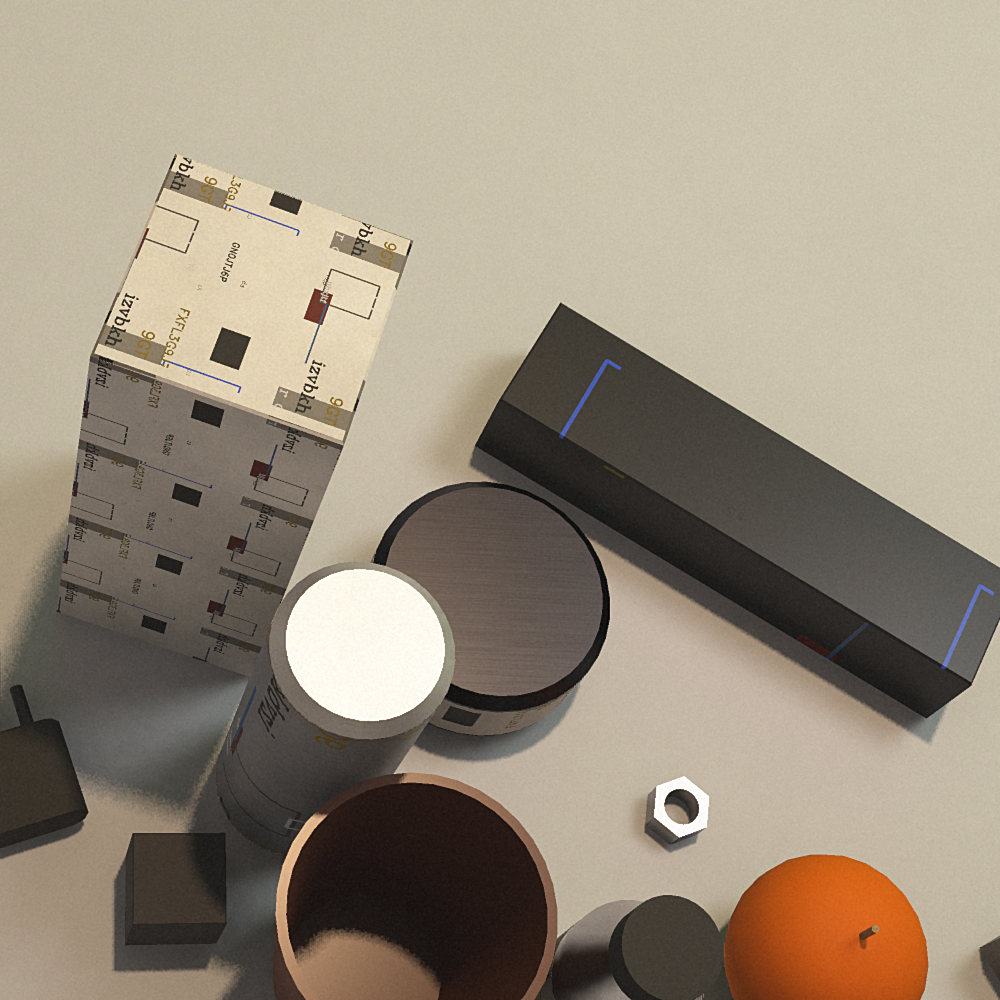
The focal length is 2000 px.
- What's the depth to the cube at [175, 888]?
- It's roughly 24.5 inches from the lens.
- how far away is the can at [332, 697] from the camera in this shot
- 21.6 inches from the camera.
- Tell me how far into the scene the nut at [692, 802] sits, measured from the camera.
- Roughly 27.6 inches from the viewpoint.
- What's the distance from my viewpoint to the box at [747, 513]?
- I'd estimate 28.3 inches.
